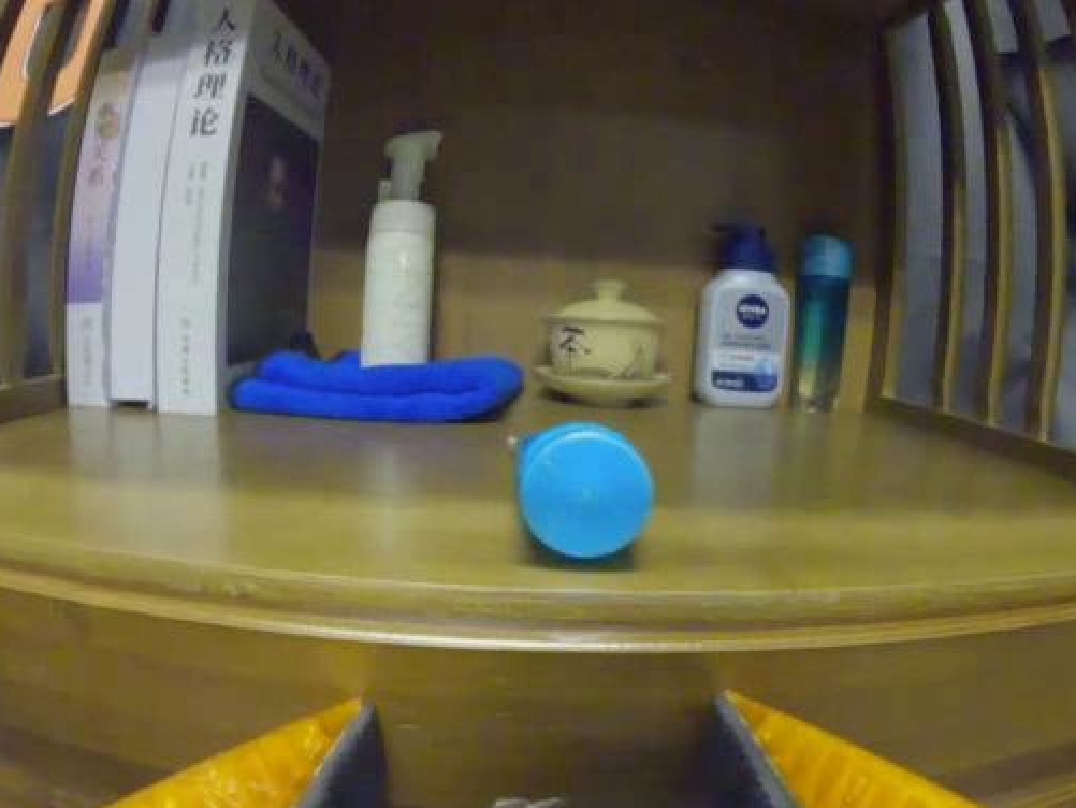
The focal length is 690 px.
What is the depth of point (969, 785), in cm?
14.5
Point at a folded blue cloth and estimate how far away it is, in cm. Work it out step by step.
Position in the image: (376, 387)
Edge pixels: (239, 380), (516, 393)
Size in the image = √((516 - 239)² + (393 - 380)²) = 277 px
True size ≈ 14.9 cm
Distance from the camera = focal length × true size / size in the image = 690 × 14.9 / 277 = 37.1 cm
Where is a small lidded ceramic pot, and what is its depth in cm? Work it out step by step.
Position in the image: (602, 340)
Edge pixels: (544, 348), (662, 338)
Size in the image = √((662 - 544)² + (348 - 338)²) = 118 px
True size ≈ 7.3 cm
Distance from the camera = focal length × true size / size in the image = 690 × 7.3 / 118 = 42.7 cm
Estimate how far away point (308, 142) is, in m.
0.41
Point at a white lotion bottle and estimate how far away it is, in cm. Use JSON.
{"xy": [744, 329], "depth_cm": 44.2}
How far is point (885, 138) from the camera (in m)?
0.42
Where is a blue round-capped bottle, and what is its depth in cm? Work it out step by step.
Position in the image: (585, 491)
Edge pixels: (518, 494), (653, 494)
Size in the image = 653 - 518 = 135 px
True size ≈ 2.9 cm
Distance from the camera = focal length × true size / size in the image = 690 × 2.9 / 135 = 14.8 cm
